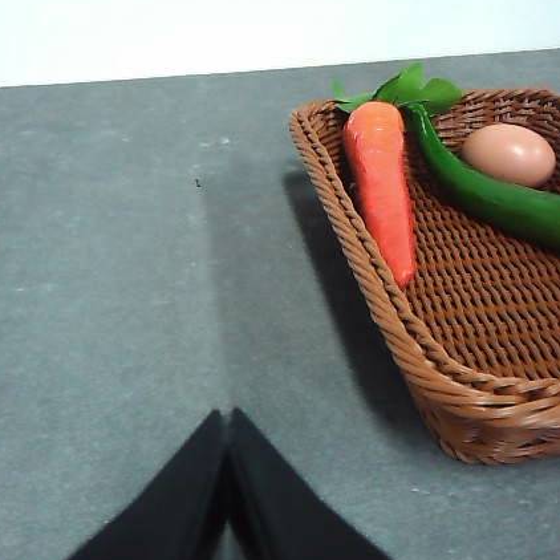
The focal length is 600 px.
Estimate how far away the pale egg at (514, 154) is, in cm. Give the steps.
Actual size ≈ 5.9 cm
Opposite edges: (466, 138), (555, 168)
Size in the image = √((555 - 466)² + (168 - 138)²) = 94 px
Depth = focal length × actual size / size in the image = 600 × 5.9 / 94 = 37.7 cm
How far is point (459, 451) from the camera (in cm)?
24.2
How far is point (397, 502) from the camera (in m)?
0.24
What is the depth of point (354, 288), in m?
0.35
